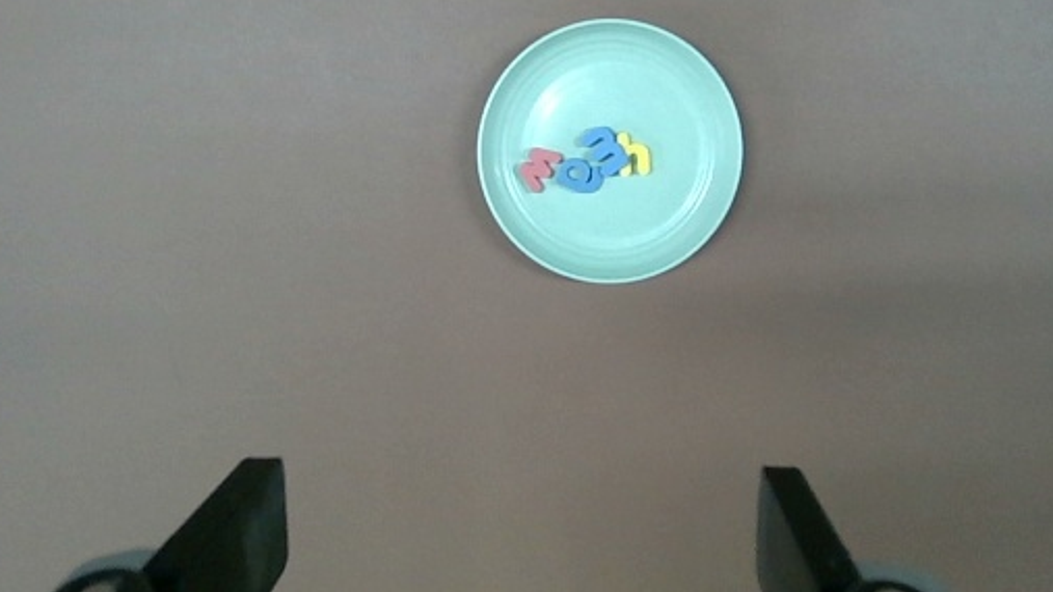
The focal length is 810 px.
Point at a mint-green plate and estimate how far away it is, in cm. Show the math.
Location: (630, 77)
Edges: (478, 150), (742, 150)
Apparent span = 742 - 478 = 264 px
True span: about 20.0 cm
Depth = focal length * true span / apparent span = 810 * 20.0 / 264 = 61.4 cm
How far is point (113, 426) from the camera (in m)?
0.66
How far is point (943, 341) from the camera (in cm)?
65.2
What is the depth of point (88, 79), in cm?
62.8
